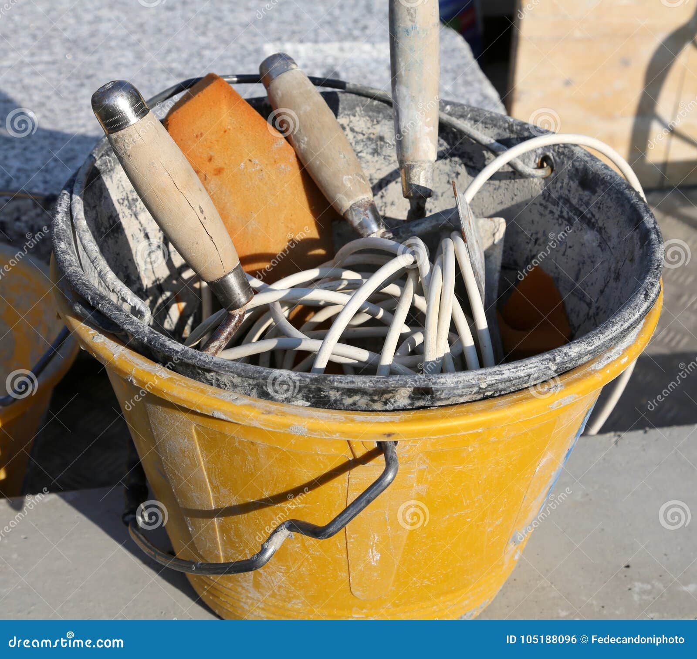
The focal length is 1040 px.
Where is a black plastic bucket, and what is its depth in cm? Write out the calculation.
Position in the image: (534, 214)
Endpoints: (61, 272), (659, 247)
Size in the image = √((659 - 61)² + (272 - 247)²) = 599 px
Actual size ≈ 35.6 cm
Depth = focal length × actual size / size in the image = 1040 × 35.6 / 599 = 61.8 cm
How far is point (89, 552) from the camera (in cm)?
70.2
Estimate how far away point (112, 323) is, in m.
0.509
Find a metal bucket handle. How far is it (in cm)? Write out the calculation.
Position in the image: (273, 538)
Endpoints: (135, 542), (388, 485)
Size in the image = √((388 - 135)² + (542 - 485)²) = 259 px
Actual size ≈ 13.1 cm
Depth = focal length × actual size / size in the image = 1040 × 13.1 / 259 = 52.6 cm
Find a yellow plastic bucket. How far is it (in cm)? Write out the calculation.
Position in the image: (325, 472)
Endpoints: (149, 480), (546, 492)
Size in the image = √((546 - 149)² + (492 - 480)²) = 397 px
Actual size ≈ 20.3 cm
Depth = focal length × actual size / size in the image = 1040 × 20.3 / 397 = 53.2 cm
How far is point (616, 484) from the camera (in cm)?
74.6
